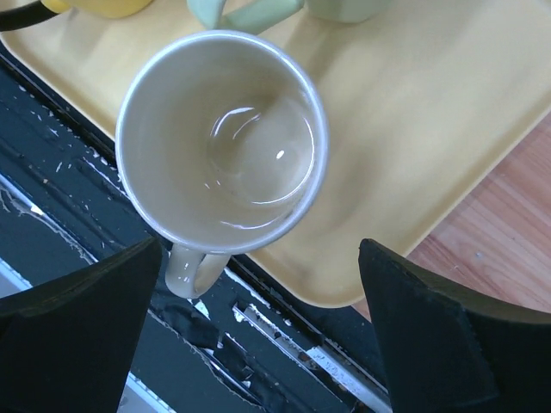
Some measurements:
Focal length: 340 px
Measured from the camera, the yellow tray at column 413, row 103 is 20 cm away.
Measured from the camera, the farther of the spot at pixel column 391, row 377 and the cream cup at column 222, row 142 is the cream cup at column 222, row 142.
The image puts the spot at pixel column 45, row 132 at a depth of 24 cm.
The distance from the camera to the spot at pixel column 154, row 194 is 14 cm.
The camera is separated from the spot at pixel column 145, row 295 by 13 cm.
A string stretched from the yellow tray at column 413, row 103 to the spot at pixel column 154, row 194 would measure 15 cm.
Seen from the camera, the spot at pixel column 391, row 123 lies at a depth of 20 cm.
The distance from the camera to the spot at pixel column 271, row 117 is 20 cm.
